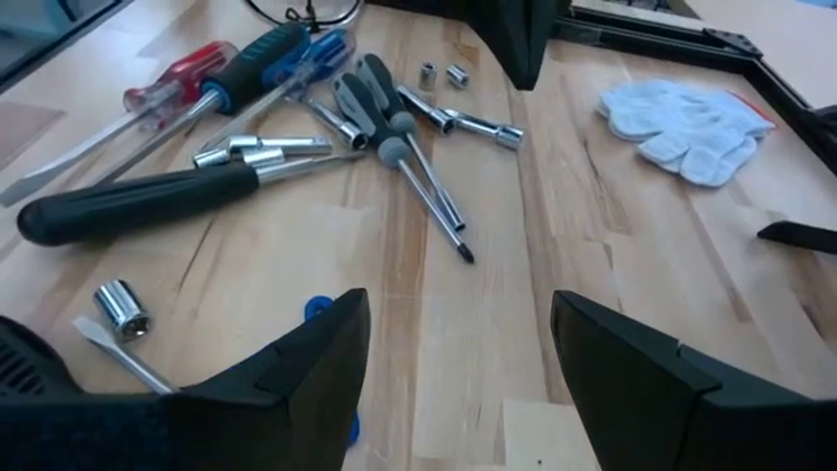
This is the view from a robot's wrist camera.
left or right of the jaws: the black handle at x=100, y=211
left
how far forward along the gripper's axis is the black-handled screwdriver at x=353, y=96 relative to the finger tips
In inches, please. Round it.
10 inches
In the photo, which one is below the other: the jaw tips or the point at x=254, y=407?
the point at x=254, y=407
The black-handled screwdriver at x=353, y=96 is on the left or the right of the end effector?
left
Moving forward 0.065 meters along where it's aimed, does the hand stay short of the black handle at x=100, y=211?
yes
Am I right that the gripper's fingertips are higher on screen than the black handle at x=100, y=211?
no
